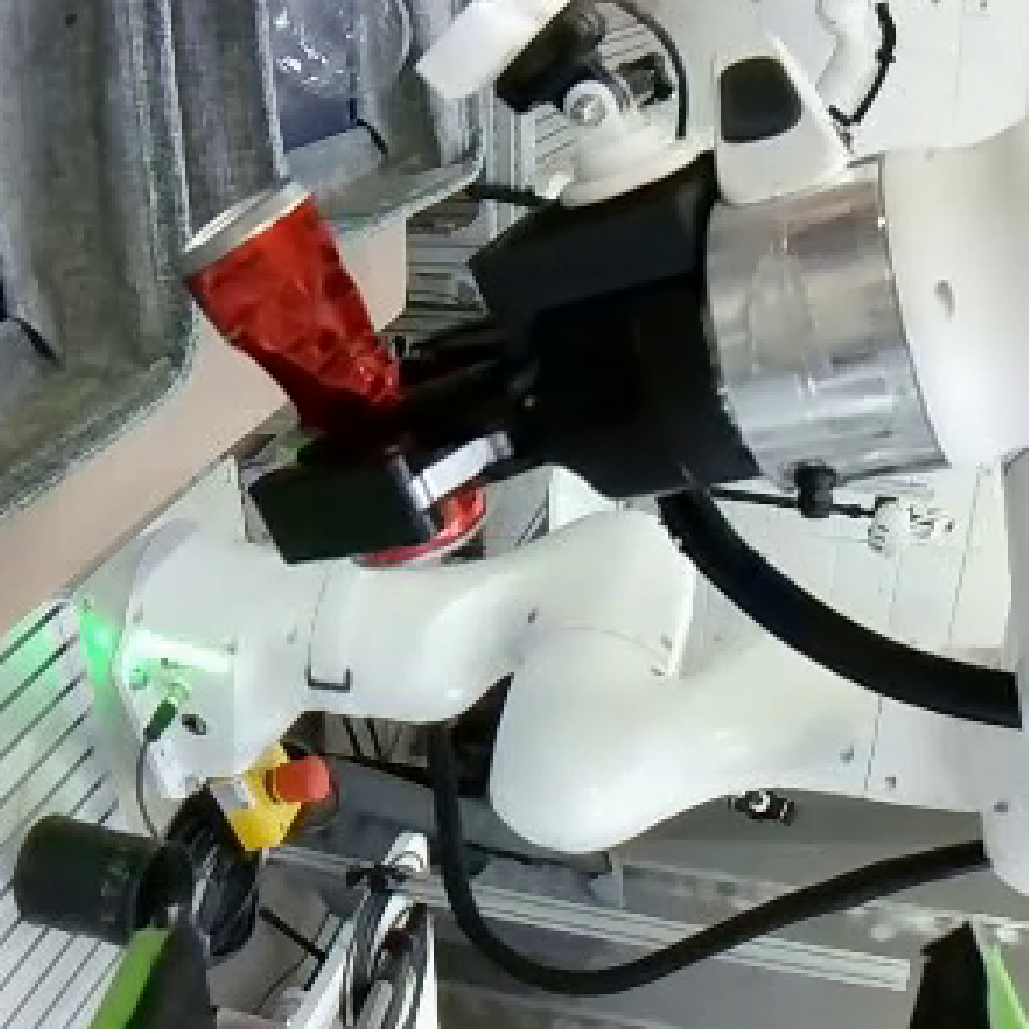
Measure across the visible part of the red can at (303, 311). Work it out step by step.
True span ≈ 4.0 cm
Edges: (239, 347), (352, 284)
Apparent span = √((352 − 239)² + (347 − 284)²) = 129 px
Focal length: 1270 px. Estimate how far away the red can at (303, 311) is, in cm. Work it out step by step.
Depth = focal length × true span ÷ apparent span = 1270 × 4.0 ÷ 129 = 39.4 cm
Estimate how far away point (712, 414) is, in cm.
31.9
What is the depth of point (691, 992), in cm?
356.4
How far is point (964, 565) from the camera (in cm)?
342.7
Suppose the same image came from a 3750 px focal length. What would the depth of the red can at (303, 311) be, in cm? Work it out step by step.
Depth = focal length × true span ÷ apparent span = 3750 × 4.0 ÷ 129 = 116.3 cm
